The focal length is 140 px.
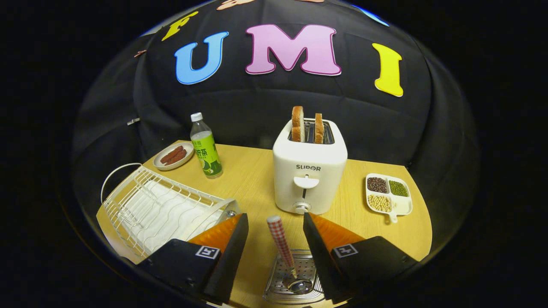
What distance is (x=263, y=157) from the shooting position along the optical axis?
1.537 feet

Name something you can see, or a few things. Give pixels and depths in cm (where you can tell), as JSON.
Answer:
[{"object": "spoon", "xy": [283, 246], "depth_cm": 11.8}, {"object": "wire basket", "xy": [171, 212]}]

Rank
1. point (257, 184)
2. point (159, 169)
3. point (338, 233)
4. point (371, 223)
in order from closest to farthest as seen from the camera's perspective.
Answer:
point (338, 233) → point (371, 223) → point (257, 184) → point (159, 169)

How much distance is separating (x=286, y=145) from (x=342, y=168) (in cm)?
9.4

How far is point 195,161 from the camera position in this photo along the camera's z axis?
1.500ft

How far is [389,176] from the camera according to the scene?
0.311m

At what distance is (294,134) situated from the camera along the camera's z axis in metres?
0.244

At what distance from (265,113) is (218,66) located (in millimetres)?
316

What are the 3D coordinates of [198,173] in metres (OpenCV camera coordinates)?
(-0.253, 0.049, 0.398)

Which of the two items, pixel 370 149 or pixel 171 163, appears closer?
pixel 171 163

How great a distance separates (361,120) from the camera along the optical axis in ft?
1.494

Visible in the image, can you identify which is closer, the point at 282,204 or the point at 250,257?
the point at 250,257

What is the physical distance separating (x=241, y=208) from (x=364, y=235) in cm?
27.6

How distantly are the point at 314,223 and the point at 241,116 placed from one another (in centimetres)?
53.2

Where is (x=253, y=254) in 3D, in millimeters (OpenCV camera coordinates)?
(-44, 194, 192)

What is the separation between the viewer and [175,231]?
8.11 inches

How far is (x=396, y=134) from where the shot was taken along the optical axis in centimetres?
44.7

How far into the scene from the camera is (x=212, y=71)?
0.416 meters
